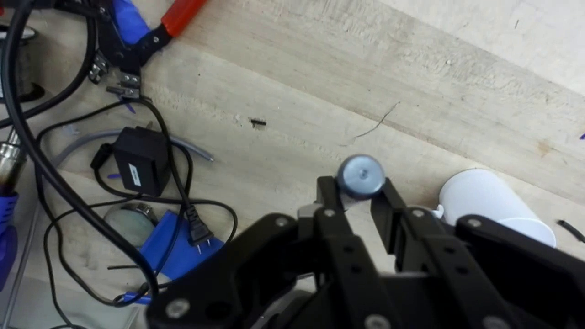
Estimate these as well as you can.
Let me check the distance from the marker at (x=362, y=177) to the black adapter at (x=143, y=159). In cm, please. 21.9
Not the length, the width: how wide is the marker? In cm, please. 2.2
